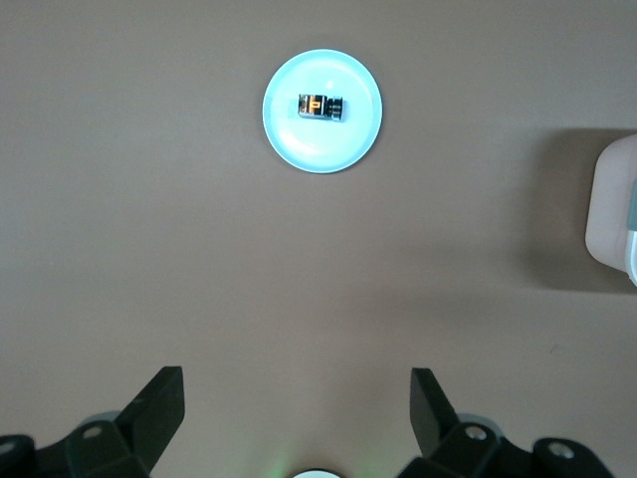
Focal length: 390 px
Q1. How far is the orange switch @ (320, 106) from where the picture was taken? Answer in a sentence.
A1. The estimated depth of the orange switch @ (320, 106) from the camera is 0.575 m.

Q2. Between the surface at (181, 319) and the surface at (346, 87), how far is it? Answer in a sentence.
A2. Going straight from the surface at (346, 87) to the surface at (181, 319) covers 0.480 m.

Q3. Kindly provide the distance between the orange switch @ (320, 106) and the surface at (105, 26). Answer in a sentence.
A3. The distance from the orange switch @ (320, 106) to the surface at (105, 26) is 0.379 m.

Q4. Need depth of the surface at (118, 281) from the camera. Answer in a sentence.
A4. Looking through the camera, the surface at (118, 281) is about 0.678 m away.

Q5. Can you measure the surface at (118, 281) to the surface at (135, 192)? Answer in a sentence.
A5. The estimated distance from the surface at (135, 192) to the surface at (118, 281) is 0.161 m.

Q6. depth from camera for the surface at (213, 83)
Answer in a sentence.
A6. In this image, the depth of the surface at (213, 83) is roughly 0.617 m.

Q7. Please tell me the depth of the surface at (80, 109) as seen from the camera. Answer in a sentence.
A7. The z-distance from the camera to the surface at (80, 109) is 0.637 m.

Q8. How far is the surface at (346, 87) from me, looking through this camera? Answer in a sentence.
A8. The z-distance from the camera to the surface at (346, 87) is 0.597 m.

